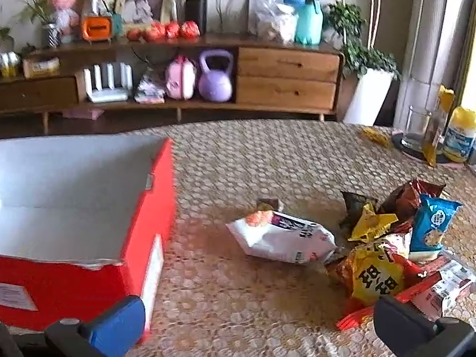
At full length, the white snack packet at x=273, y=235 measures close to 0.121 m.
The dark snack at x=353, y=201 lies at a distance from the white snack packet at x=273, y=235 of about 0.131 m.
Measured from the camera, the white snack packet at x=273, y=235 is 0.395 m away.
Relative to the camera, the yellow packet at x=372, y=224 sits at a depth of 0.403 m.
